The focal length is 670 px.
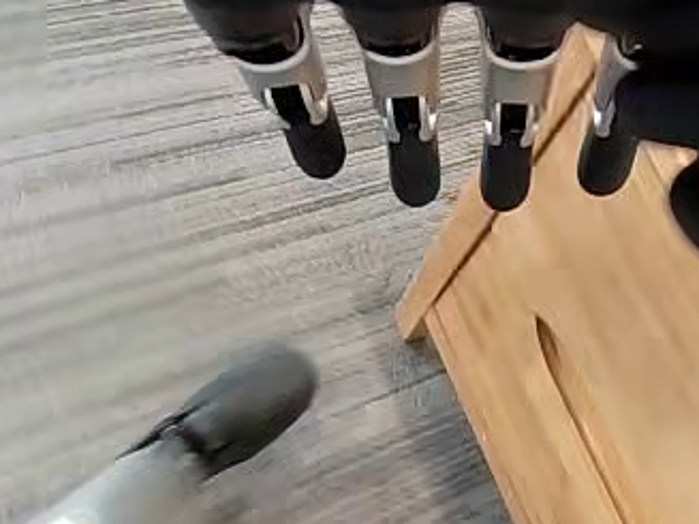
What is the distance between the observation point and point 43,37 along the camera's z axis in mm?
690

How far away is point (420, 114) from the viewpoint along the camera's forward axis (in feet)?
0.56

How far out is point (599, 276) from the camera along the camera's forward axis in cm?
30.6

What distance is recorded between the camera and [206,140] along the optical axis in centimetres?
67.4

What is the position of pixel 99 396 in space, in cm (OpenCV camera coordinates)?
(-19.8, 11.0, 58.3)

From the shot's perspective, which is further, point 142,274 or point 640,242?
point 142,274

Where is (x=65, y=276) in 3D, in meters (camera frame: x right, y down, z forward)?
(-0.234, 0.013, 0.614)

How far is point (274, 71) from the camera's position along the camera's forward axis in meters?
0.14

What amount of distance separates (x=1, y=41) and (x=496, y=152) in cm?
63.8

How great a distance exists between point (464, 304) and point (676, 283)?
0.26 m

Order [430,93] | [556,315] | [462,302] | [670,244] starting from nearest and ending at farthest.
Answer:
[430,93]
[670,244]
[556,315]
[462,302]

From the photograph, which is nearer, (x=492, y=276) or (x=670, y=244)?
(x=670, y=244)

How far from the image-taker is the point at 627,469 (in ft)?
1.08

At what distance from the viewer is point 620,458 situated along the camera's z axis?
1.088 ft

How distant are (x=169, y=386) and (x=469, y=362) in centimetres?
25.1

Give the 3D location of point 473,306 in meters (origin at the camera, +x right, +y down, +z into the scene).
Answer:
(0.093, 0.034, 0.490)

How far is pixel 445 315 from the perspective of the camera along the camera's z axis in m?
0.56

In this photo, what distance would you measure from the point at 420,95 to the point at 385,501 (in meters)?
0.48

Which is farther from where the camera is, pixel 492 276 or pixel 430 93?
pixel 492 276

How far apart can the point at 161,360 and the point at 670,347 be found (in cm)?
44.2

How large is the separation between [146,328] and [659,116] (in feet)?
1.92

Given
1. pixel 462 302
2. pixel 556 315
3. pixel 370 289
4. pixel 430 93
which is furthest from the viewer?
pixel 370 289

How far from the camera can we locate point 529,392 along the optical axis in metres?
0.43
